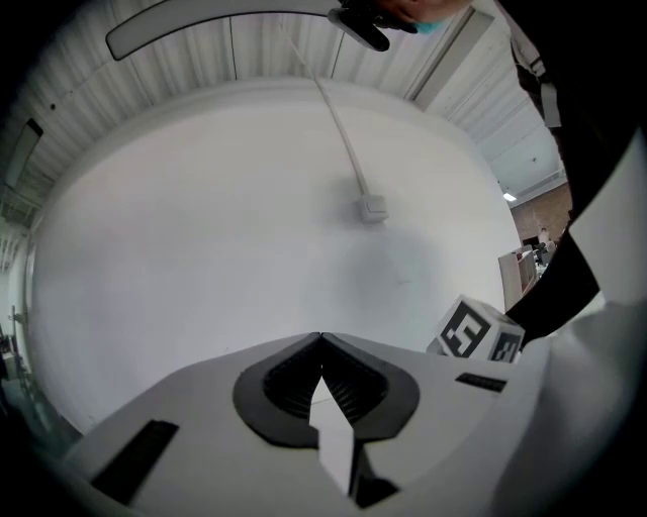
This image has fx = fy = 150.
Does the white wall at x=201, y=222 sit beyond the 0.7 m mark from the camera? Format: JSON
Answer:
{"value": false}
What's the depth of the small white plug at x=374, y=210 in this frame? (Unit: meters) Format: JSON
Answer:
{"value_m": 0.447}
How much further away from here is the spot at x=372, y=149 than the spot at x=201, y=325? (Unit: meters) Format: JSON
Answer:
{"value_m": 0.232}
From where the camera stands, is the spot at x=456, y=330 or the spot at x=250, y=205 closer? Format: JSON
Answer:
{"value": "spot at x=456, y=330"}
